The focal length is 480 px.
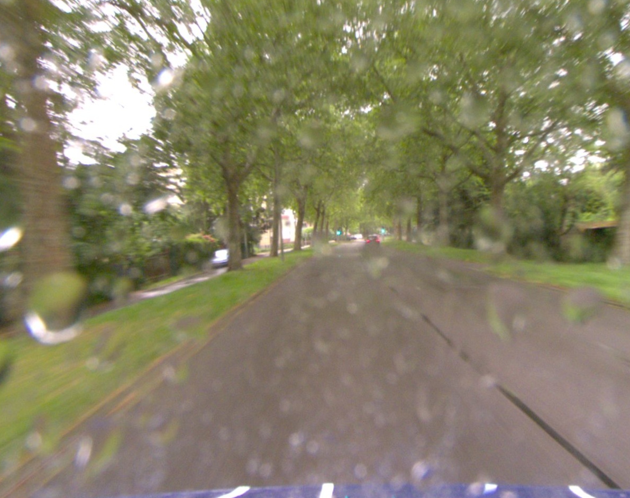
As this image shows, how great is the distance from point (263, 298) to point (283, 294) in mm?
869

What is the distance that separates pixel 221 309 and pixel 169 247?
76.3 ft

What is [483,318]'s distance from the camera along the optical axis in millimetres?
8818

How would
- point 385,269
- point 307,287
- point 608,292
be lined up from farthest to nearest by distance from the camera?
point 385,269, point 307,287, point 608,292

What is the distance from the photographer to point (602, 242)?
2560 centimetres

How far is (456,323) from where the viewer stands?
8491 millimetres

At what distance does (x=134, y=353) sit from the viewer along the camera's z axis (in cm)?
658

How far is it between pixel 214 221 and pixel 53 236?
47.5m

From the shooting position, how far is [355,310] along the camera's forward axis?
10356 millimetres

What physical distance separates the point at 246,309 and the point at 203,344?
147 inches

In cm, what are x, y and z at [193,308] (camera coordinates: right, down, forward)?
(-264, 130, 1070)

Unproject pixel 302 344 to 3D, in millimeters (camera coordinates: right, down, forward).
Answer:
(-177, 1461, 7450)

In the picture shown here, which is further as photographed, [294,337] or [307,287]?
[307,287]

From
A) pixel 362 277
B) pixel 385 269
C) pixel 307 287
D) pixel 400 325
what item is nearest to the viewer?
pixel 400 325

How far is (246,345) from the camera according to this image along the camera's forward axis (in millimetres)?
7579

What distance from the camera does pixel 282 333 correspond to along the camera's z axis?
27.6 feet

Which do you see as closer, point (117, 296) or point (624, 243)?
point (624, 243)

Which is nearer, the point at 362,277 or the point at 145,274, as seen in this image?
the point at 362,277

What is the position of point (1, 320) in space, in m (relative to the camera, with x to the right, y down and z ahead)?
(-9.95, 2.29, 15.69)

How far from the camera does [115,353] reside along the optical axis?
6557 millimetres

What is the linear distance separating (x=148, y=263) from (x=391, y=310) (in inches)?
847

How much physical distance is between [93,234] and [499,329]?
1561 cm

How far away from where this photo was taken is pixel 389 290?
548 inches
